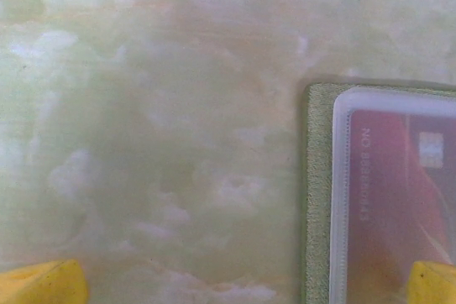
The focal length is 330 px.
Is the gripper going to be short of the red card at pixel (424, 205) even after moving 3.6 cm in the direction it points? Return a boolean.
False
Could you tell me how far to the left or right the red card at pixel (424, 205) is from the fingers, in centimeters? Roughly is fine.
6 cm to the right.
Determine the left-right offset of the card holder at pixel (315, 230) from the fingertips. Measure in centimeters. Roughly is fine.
2 cm to the right.
